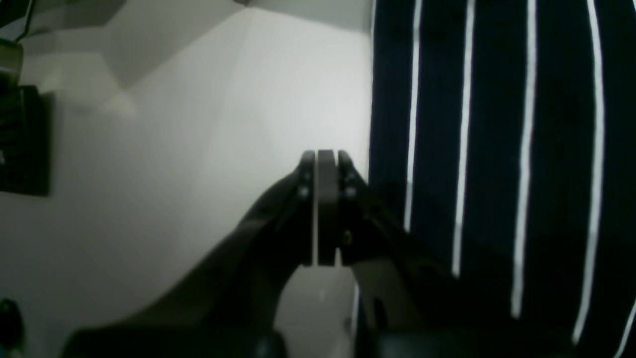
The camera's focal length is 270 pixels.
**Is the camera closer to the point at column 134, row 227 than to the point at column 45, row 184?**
Yep

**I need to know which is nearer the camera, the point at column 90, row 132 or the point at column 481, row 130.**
The point at column 481, row 130

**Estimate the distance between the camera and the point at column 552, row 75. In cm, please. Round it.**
Approx. 13 centimetres

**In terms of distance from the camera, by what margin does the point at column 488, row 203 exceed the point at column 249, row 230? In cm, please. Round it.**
Approx. 7 centimetres

